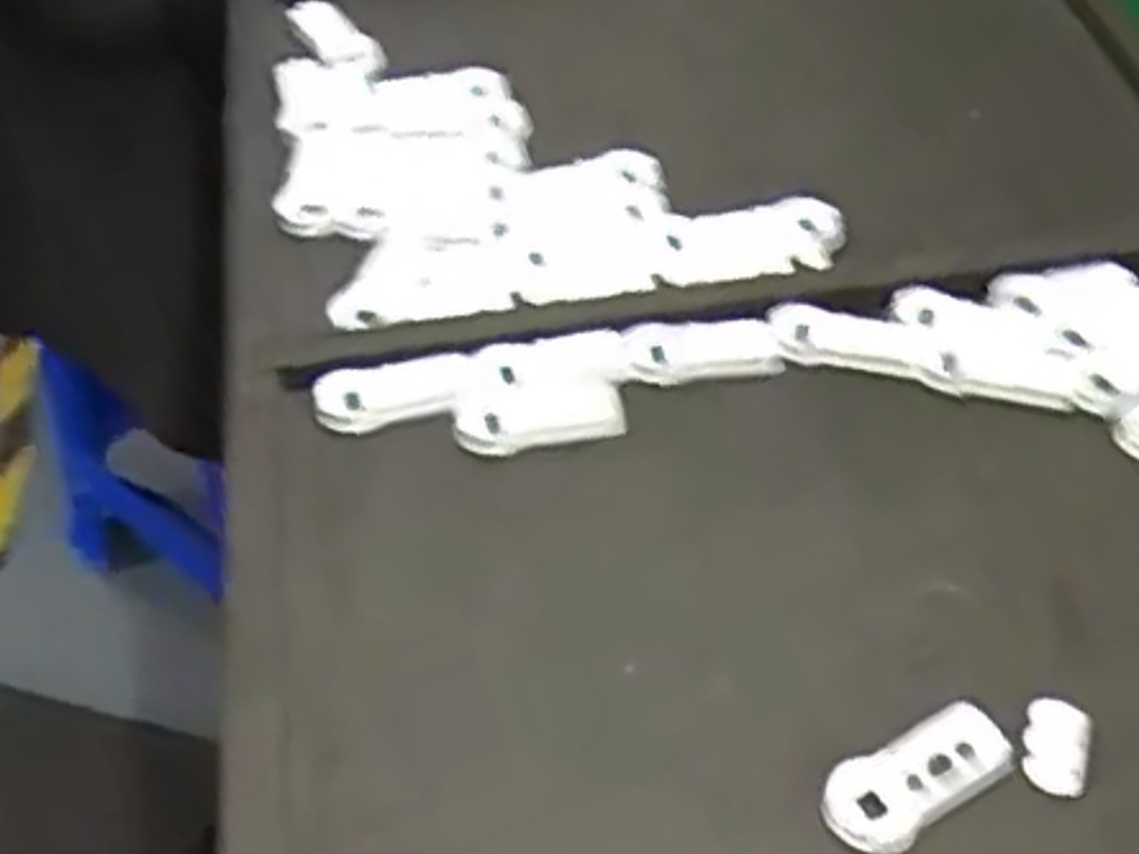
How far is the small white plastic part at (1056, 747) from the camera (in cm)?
43.6
